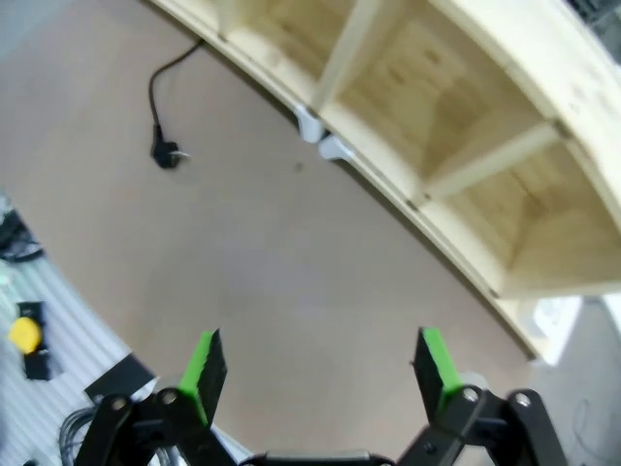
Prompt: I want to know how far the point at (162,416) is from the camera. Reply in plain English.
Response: About 8.8 centimeters.

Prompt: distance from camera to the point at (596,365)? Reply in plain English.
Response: 63.6 centimeters from the camera.

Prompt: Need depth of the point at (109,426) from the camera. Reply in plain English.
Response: Depth: 7.9 centimeters.

